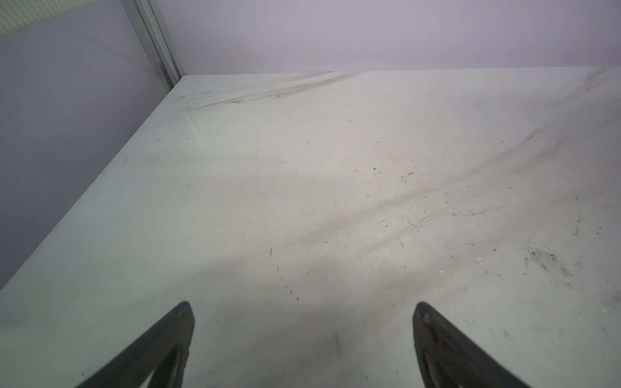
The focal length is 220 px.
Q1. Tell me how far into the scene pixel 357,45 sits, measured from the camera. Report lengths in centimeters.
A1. Roughly 36.8 centimeters.

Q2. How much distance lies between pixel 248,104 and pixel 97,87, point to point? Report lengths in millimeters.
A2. Roughly 179 millimeters.

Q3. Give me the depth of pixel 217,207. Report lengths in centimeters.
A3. Roughly 20.4 centimeters.

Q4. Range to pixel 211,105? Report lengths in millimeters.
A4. Roughly 320 millimeters.

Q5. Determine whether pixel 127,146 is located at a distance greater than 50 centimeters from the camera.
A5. No.

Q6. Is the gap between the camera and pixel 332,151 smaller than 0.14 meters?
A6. No.

